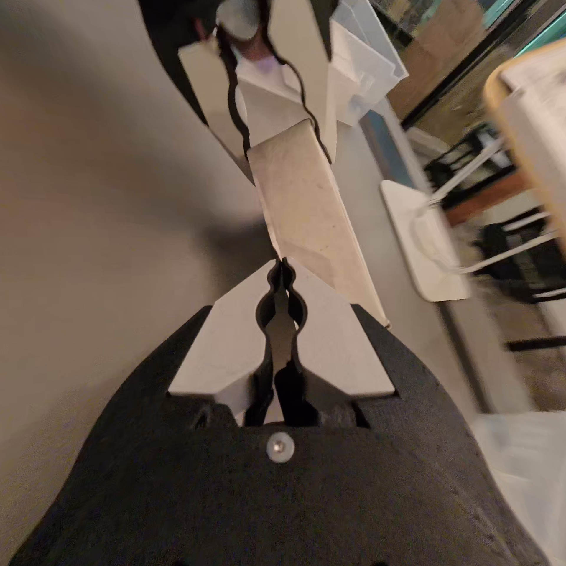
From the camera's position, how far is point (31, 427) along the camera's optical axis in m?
0.120

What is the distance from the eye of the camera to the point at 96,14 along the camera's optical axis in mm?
236

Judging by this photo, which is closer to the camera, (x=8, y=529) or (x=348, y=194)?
(x=8, y=529)

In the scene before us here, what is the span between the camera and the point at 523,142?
285 millimetres

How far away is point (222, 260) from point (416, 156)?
3.428 metres

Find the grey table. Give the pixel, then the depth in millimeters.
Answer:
[92, 214], 170 millimeters

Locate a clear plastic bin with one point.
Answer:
(361, 61)

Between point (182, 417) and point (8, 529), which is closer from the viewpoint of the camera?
point (182, 417)

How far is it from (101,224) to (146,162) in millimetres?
73

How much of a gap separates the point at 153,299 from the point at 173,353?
11.3 centimetres

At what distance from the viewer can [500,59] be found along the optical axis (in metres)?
2.455

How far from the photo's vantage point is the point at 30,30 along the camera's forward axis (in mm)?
196

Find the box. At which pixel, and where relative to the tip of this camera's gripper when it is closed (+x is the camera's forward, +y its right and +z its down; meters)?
[306,214], offset (0.002, 0.015, -0.030)

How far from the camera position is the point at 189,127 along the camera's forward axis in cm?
24.4

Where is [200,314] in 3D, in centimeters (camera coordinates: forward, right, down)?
(9.0, -3.1, 1.2)

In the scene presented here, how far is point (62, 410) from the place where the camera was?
0.420 feet

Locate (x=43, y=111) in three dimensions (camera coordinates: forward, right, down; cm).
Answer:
(17.8, -17.9, -12.8)

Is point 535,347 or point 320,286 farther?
point 535,347

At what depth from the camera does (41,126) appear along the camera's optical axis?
0.569 feet

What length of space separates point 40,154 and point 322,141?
0.656 feet
